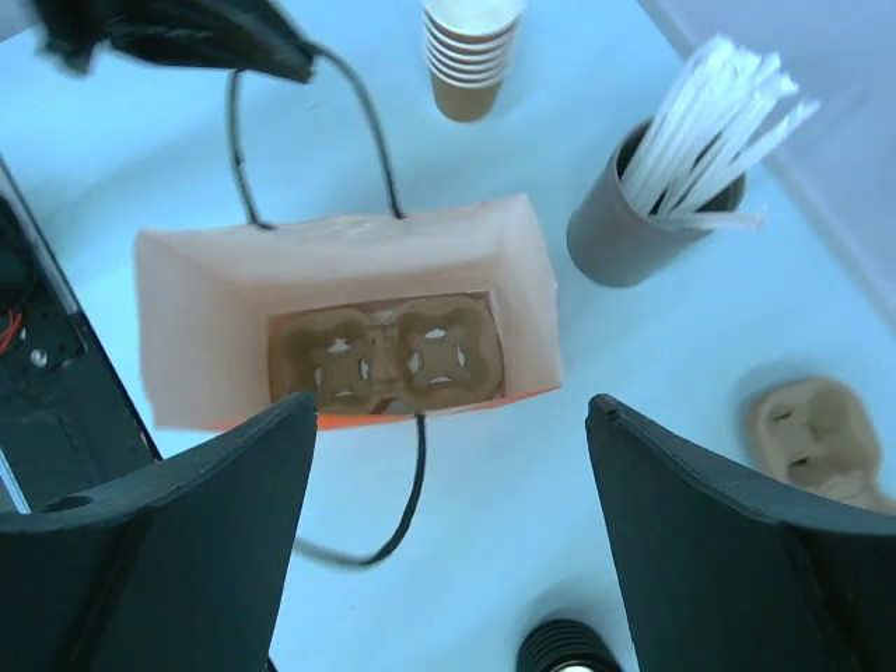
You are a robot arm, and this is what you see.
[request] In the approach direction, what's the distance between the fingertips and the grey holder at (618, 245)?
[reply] 28.5 cm
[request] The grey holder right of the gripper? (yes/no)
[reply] Yes
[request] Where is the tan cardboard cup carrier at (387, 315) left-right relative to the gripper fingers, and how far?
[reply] Left: 6.3 cm
